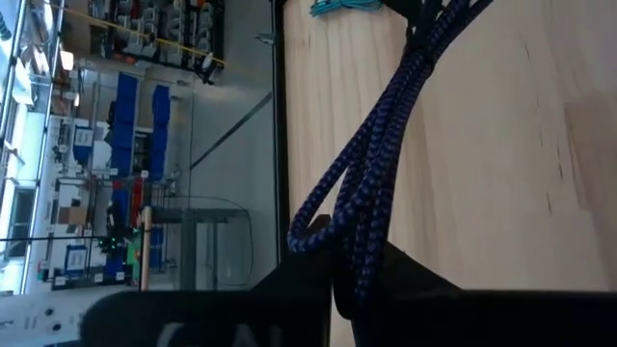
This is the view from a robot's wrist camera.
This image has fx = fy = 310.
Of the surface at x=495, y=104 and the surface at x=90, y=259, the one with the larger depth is the surface at x=90, y=259.
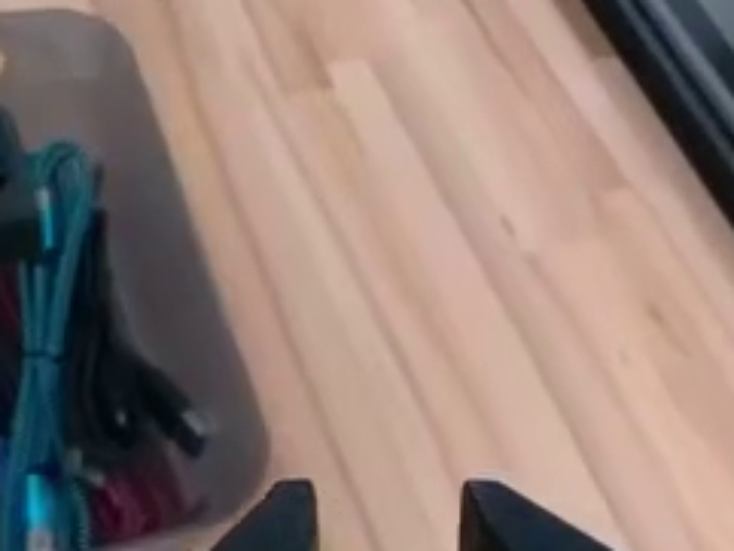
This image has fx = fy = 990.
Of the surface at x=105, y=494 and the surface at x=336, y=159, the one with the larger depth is the surface at x=336, y=159.
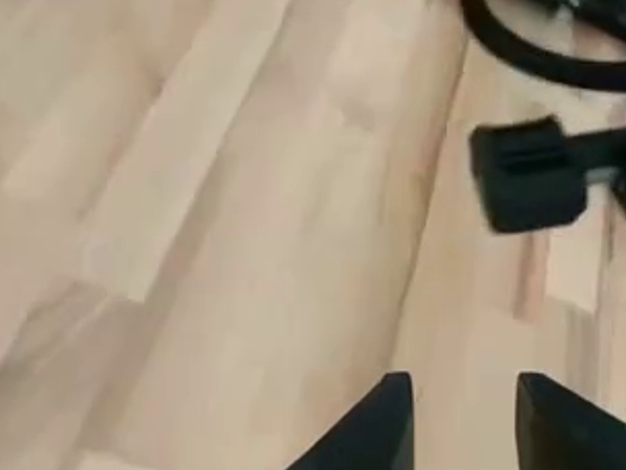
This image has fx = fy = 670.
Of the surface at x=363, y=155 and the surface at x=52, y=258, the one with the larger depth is the surface at x=363, y=155.
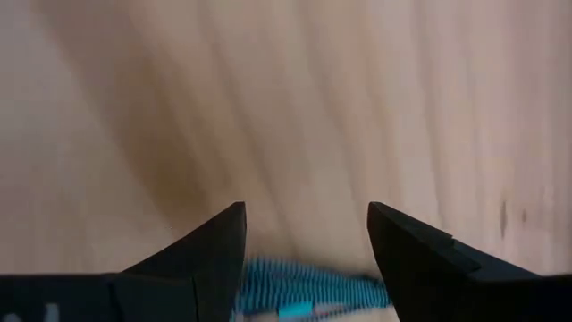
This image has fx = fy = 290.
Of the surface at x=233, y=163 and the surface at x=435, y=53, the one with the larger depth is the surface at x=435, y=53.
